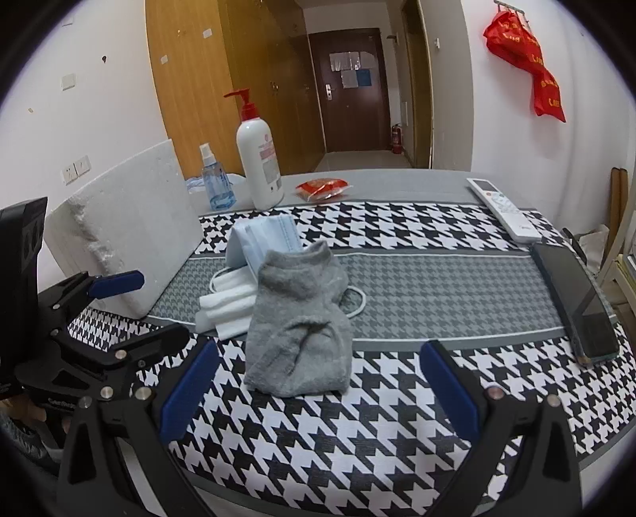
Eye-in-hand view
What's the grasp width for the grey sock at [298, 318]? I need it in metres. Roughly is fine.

0.07 metres.

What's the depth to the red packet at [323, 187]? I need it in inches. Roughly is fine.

14 inches.

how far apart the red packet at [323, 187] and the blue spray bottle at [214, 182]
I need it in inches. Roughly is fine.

8 inches.

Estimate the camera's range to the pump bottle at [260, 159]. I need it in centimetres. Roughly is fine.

33 centimetres.

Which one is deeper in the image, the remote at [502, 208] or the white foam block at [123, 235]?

The remote.

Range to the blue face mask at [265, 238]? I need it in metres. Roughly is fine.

0.19 metres.

